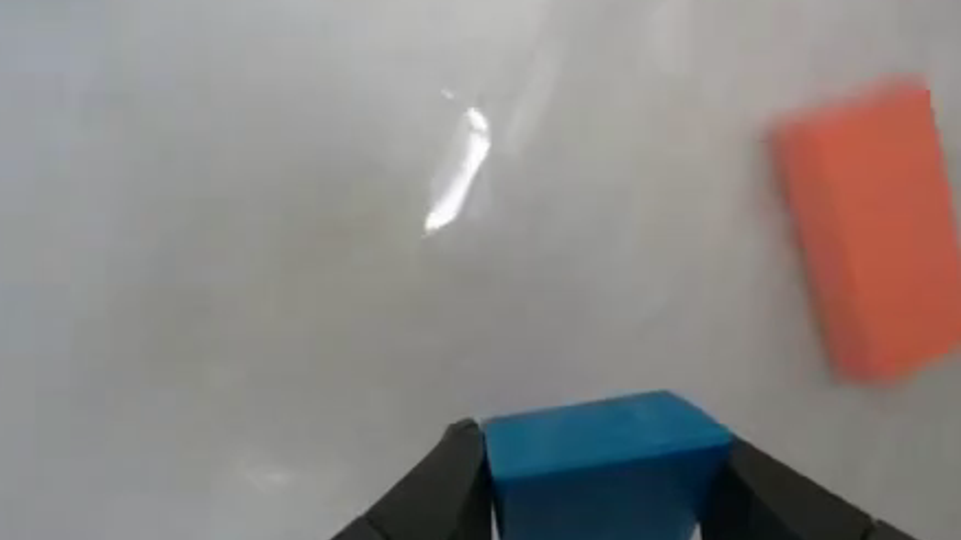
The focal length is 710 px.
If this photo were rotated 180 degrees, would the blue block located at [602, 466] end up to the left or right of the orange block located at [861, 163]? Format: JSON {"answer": "right"}
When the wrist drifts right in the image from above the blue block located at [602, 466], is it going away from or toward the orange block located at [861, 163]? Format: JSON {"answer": "toward"}
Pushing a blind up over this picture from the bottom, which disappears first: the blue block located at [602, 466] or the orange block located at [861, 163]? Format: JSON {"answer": "the blue block"}
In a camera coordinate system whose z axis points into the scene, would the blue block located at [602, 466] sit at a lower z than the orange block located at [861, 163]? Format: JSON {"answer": "yes"}
